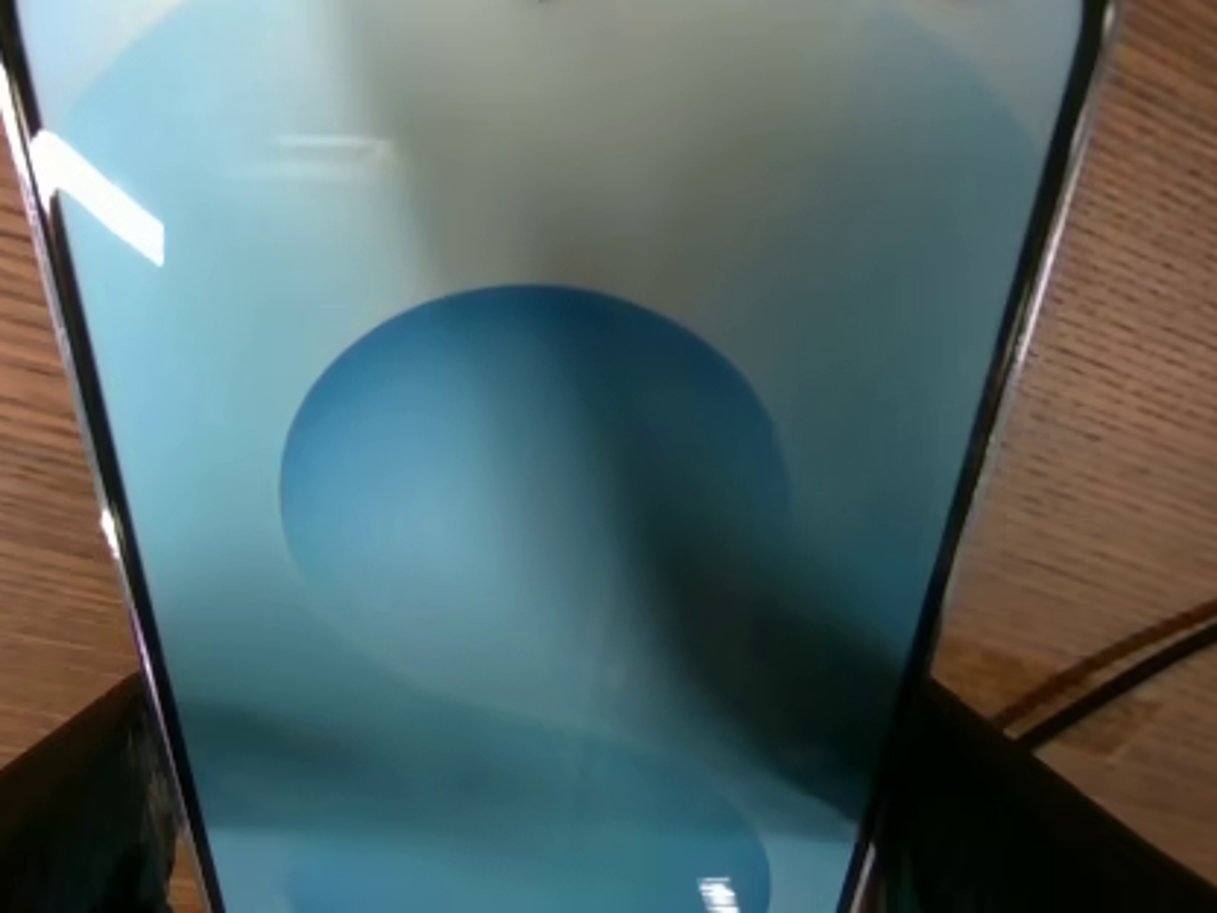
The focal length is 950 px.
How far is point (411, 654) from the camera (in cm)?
8.1
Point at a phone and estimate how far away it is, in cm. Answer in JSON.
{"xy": [548, 165], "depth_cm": 6.3}
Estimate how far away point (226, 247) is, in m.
0.066
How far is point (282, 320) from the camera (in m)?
0.068
